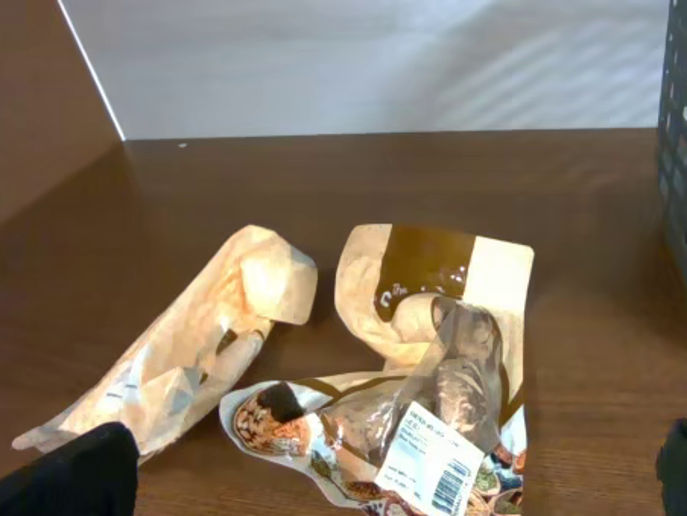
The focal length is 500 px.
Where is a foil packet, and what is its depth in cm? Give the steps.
Position in the image: (257, 302)
Opposite edges: (143, 332), (213, 407)
Span in pixels = sqrt((213 - 143)^2 + (407 - 332)^2) = 103 px
Real span: about 6.2 cm
Distance = focal length * real span / span in pixels = 500 * 6.2 / 103 = 30.1 cm
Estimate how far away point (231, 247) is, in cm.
35.2
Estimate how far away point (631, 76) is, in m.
0.54
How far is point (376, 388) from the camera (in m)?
0.23
